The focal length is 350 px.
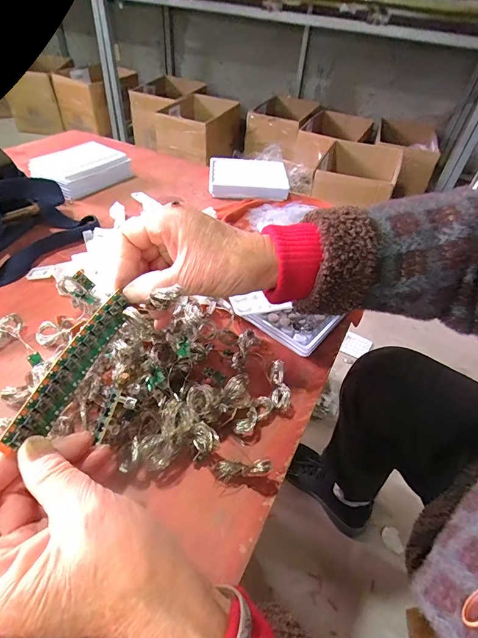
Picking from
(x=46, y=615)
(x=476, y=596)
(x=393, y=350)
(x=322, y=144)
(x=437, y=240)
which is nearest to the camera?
(x=46, y=615)

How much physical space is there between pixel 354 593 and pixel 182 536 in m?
0.610

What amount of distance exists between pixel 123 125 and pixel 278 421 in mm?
2202

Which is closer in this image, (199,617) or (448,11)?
(199,617)

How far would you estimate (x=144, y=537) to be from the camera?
0.159 m

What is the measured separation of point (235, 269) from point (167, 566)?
0.565ft

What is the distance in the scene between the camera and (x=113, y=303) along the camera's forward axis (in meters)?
0.249

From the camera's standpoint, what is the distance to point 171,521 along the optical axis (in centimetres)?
23.5

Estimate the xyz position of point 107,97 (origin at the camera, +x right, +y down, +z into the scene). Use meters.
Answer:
(-0.749, -1.253, 1.966)

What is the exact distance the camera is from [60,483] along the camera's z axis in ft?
0.554

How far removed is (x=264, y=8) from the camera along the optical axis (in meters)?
1.384

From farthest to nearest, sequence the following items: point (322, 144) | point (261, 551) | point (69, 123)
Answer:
point (69, 123) → point (322, 144) → point (261, 551)

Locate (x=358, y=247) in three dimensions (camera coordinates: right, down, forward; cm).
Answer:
(8.8, -5.2, 25.4)

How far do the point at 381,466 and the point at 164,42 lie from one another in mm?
2705

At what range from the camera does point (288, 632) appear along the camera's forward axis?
0.187 m

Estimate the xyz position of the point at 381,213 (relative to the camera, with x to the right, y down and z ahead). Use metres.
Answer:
(0.113, -0.084, 0.274)

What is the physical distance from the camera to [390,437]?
0.465 meters

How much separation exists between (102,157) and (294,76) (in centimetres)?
178.8

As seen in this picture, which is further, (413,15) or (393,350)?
(413,15)

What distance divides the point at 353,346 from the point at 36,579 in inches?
38.76

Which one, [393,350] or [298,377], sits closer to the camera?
[298,377]

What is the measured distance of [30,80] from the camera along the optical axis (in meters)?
2.041

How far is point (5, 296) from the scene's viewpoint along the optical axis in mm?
375
